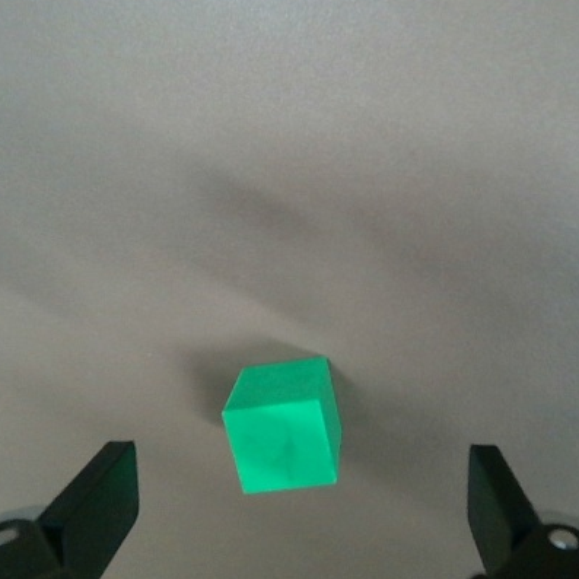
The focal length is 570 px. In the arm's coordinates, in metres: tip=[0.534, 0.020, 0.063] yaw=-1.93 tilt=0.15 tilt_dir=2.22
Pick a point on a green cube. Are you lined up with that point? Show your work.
Green cube: pixel (285, 426)
Spot straight below the gripper: (310, 435)
Error right in the picture ≈ -0.009 m
Error up in the picture ≈ 0.003 m
Picture right, in the arm's axes = (cos(yaw), sin(yaw)) = (cos(-1.93), sin(-1.93)) = (-0.352, -0.936)
Picture up, in the arm's axes = (-sin(yaw), cos(yaw)) = (0.936, -0.352)
Move = error right × picture right + error up × picture up = -0.009 × (-0.352, -0.936) + 0.003 × (0.936, -0.352) = (0.006, 0.007) m
Goal = tip + move = (0.534, 0.020) + (0.006, 0.007) = (0.540, 0.027) m
Length of the move = √(0.006² + 0.007²) = 0.009 m
Lined up (within 0.02 m)? 0.009 < 0.02, so yes
